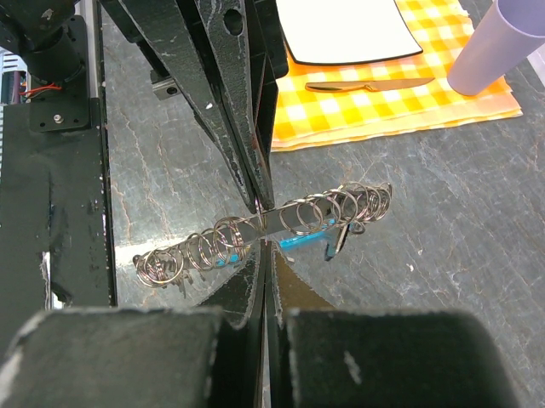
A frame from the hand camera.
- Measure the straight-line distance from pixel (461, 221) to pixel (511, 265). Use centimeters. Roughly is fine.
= 8
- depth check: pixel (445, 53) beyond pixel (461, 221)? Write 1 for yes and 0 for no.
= 1
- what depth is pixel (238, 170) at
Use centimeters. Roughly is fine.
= 15
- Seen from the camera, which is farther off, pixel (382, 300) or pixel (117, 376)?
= pixel (382, 300)
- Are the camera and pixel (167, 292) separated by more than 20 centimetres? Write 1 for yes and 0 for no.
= 1
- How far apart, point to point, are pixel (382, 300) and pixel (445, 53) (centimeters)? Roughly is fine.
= 43
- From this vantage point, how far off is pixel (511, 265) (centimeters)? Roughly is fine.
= 43
